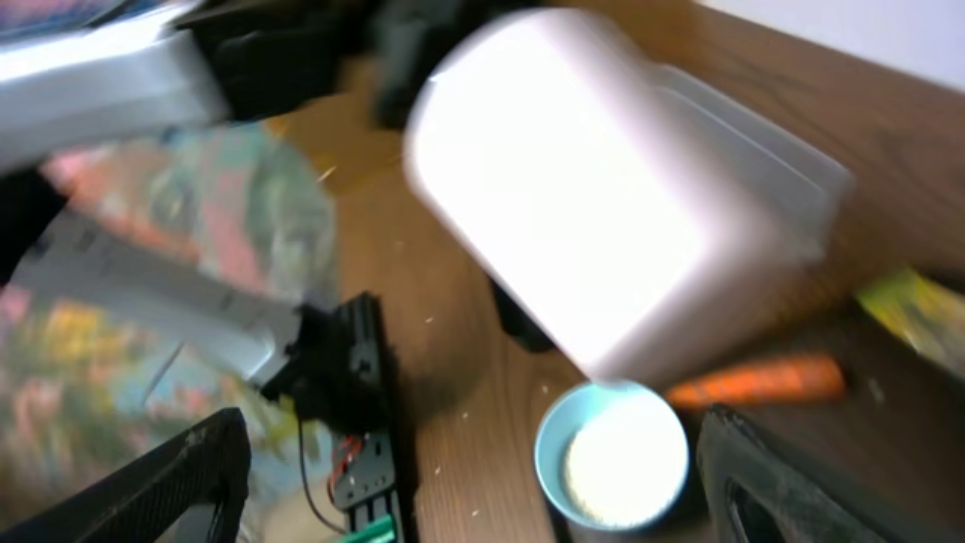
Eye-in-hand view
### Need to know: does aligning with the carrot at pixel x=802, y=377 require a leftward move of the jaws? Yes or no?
No.

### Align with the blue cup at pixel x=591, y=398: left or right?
right

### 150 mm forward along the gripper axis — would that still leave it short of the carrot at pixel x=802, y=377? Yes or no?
Yes.

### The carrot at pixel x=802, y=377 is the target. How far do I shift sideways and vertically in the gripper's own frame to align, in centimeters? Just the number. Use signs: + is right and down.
[25.7, 16.8]

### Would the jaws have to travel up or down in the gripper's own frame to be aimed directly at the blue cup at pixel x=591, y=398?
down

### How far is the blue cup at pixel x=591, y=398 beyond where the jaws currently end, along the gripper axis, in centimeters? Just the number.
27.8

